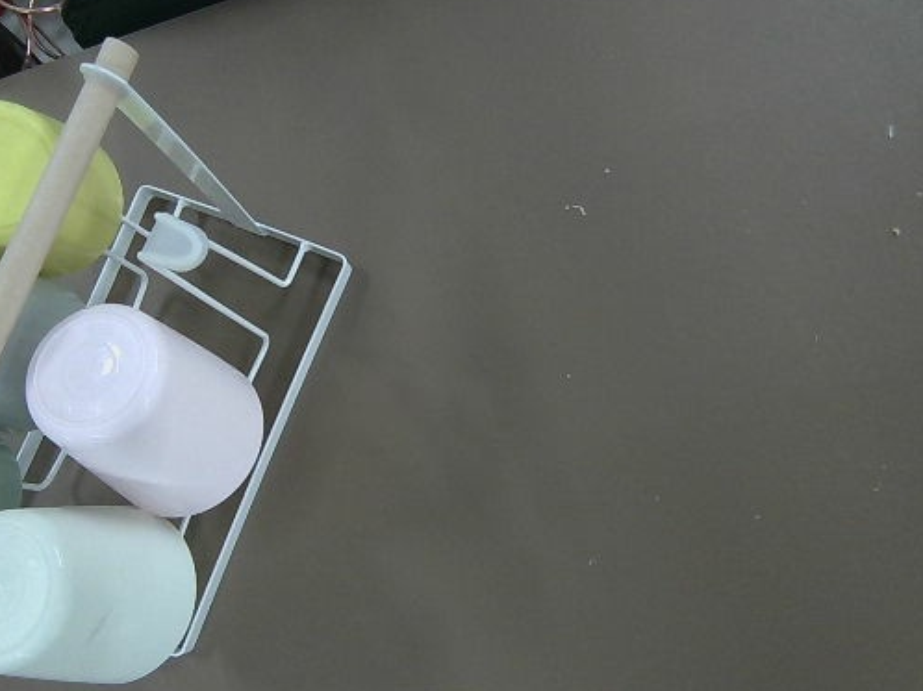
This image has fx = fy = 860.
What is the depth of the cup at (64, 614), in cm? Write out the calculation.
True size ≈ 6.4 cm
Edges: (64, 508), (64, 680)
Size in the image = 680 − 508 = 172 px
Depth = focal length × true size ÷ size in the image = 860 × 6.4 ÷ 172 = 32.0 cm
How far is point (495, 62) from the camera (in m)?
0.489
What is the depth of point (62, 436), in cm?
31.3
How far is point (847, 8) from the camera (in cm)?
46.5
